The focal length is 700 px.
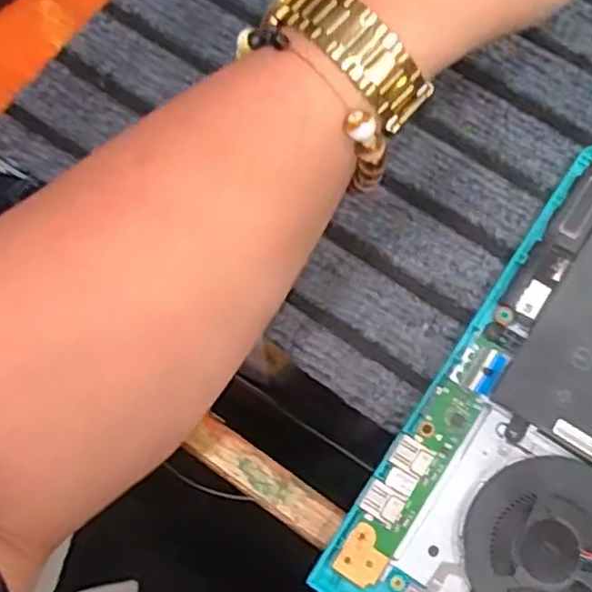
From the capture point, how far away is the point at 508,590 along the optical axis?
0.852 feet

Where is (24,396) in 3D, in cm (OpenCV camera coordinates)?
(-8.8, 3.3, 23.8)

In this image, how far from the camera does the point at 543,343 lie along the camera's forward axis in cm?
28.6

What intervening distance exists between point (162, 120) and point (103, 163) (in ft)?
0.08

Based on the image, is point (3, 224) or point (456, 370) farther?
point (456, 370)

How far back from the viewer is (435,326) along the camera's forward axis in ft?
0.99

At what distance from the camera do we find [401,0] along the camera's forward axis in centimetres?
23.5

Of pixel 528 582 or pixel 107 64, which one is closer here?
pixel 528 582

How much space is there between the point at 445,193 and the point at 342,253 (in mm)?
56

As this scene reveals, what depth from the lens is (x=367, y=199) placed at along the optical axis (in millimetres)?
325

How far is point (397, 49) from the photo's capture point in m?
0.24

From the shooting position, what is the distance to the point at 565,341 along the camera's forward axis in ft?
0.94

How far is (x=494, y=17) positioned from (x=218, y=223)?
11.6cm

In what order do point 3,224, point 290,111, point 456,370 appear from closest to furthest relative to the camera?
point 290,111 < point 3,224 < point 456,370

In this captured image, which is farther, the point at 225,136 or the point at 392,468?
the point at 392,468

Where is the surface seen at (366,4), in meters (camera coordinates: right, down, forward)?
(0.024, -0.098, 0.239)

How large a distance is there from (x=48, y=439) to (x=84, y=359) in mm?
32

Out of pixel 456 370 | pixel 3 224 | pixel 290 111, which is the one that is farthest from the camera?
pixel 456 370

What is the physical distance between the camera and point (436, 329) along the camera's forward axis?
303mm

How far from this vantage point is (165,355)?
0.25m

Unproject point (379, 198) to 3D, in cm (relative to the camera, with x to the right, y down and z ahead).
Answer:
(3.9, -4.5, 32.4)

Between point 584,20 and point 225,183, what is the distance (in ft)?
0.73

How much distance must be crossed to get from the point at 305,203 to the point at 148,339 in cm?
7.1
